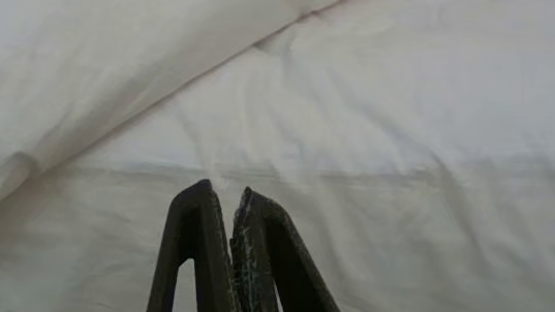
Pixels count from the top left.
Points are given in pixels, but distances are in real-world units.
| Distance (the point at (473, 274), the point at (305, 101)) | 16.8 centimeters |
| distance camera to the point at (127, 279) | 46.8 centimeters |
| camera depth of the point at (330, 204) | 45.7 centimeters |
| straight-line distance the point at (151, 210) to the point at (491, 255) | 23.5 centimeters |
| range the point at (330, 204) to the point at (459, 169) | 8.7 centimeters |
| the point at (459, 169) depth (from camera) | 46.4 centimeters |
